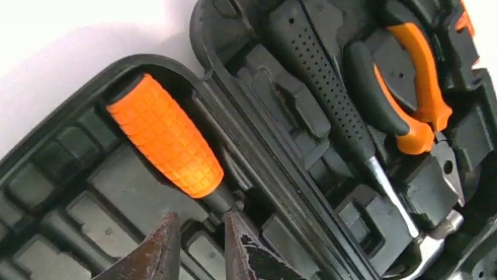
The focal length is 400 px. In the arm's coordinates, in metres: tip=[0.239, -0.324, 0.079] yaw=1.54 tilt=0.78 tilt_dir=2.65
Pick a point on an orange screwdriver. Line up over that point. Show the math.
Orange screwdriver: pixel (164, 135)
Spot straight below the gripper: (163, 194)
Error right in the image ≈ -0.002 m
Error up in the image ≈ 0.030 m
Image right, in the arm's axes = (cos(yaw), sin(yaw)) = (cos(1.54), sin(1.54)) = (0.031, 1.000)
Image up, in the arm's axes = (-sin(yaw), cos(yaw)) = (-1.000, 0.031)
Move = error right · image right + error up · image up = -0.002 · (0.031, 1.000) + 0.030 · (-1.000, 0.031) = (-0.030, -0.001) m
Target = tip + move = (0.239, -0.324) + (-0.030, -0.001) = (0.209, -0.325) m
Length of the move = √((-0.030)² + (-0.001)²) = 0.030 m
Lined up before moving (within 0.02 m)? 0.030 ≥ 0.02, so no
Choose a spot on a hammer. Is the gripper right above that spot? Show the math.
Hammer: pixel (323, 73)
Spot straight below the gripper: (163, 194)
Error right in the image ≈ 0.092 m
Error up in the image ≈ 0.059 m
Image right, in the arm's axes = (cos(yaw), sin(yaw)) = (cos(1.54), sin(1.54)) = (0.031, 1.000)
Image up, in the arm's axes = (-sin(yaw), cos(yaw)) = (-1.000, 0.031)
Move = error right · image right + error up · image up = 0.092 · (0.031, 1.000) + 0.059 · (-1.000, 0.031) = (-0.056, 0.094) m
Target = tip + move = (0.239, -0.324) + (-0.056, 0.094) = (0.183, -0.230) m
Length of the move = √((-0.056)² + 0.094²) = 0.109 m
Lined up (within 0.02 m)? 0.109 ≥ 0.02, so no
